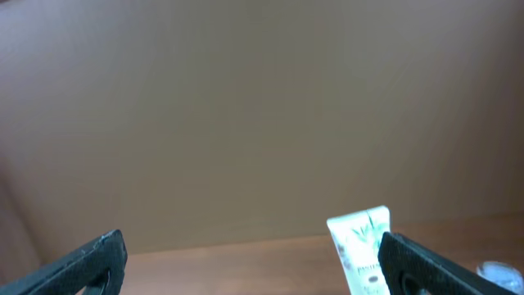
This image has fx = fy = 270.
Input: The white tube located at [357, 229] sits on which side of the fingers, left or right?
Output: Right
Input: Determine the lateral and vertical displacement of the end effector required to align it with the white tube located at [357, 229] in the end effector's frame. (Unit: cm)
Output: 12.2 centimetres right, 16.0 centimetres down
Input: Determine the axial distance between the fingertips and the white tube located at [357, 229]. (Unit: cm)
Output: ~18.8 centimetres
